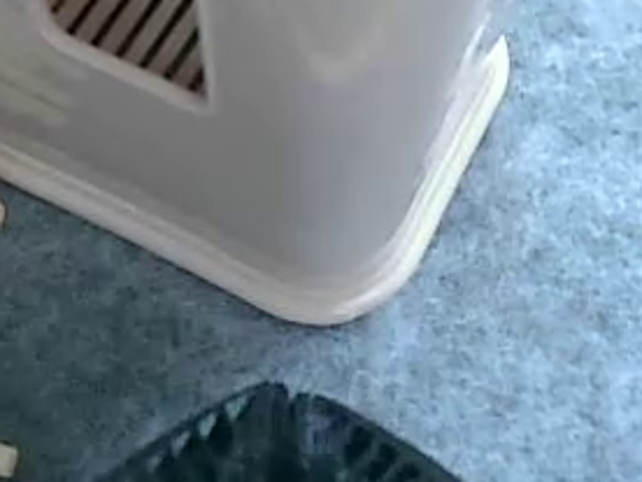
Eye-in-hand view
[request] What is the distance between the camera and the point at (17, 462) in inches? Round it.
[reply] Roughly 6in
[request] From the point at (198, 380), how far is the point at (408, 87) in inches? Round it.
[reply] Roughly 3in
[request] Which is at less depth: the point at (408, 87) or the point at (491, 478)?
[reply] The point at (408, 87)
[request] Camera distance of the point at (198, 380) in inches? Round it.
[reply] Roughly 7in
